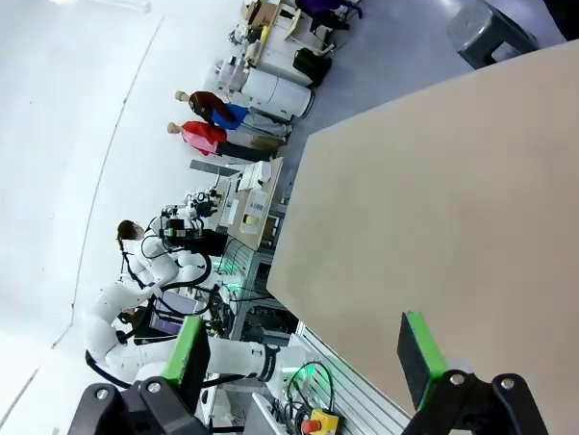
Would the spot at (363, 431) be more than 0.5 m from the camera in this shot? Yes.
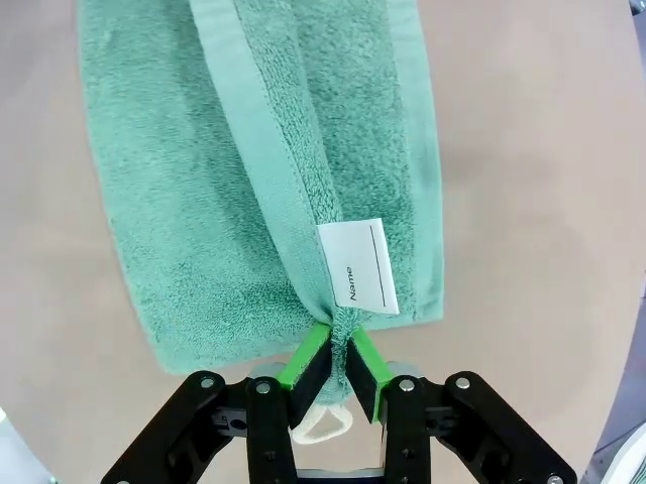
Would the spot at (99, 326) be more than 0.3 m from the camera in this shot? No.
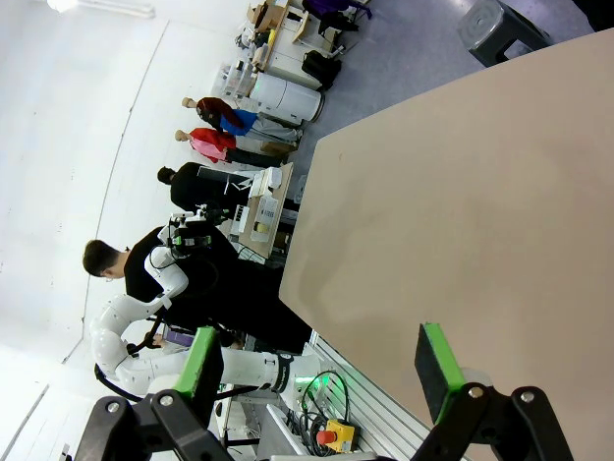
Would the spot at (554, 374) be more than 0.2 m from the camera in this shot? Yes.
